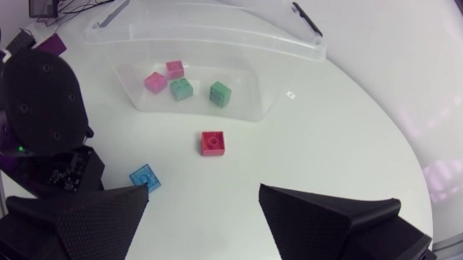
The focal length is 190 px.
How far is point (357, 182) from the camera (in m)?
0.271
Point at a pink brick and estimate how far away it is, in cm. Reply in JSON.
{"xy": [155, 82], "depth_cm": 24.9}
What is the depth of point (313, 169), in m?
0.282
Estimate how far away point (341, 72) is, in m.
0.430
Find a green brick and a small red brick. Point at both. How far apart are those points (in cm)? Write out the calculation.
Green brick: pixel (219, 92), depth ~ 25.9 cm
Small red brick: pixel (212, 142), depth ~ 28.3 cm
Offset across the image ~ 7.1 cm
Depth offset = 28.3 - 25.9 = 2.4 cm
Straight-line distance = sqrt(offset across the image**2 + depth offset**2) = sqrt(7.1**2 + 2.4**2) = 7.5 cm
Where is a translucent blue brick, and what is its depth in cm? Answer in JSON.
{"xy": [143, 176], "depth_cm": 24.4}
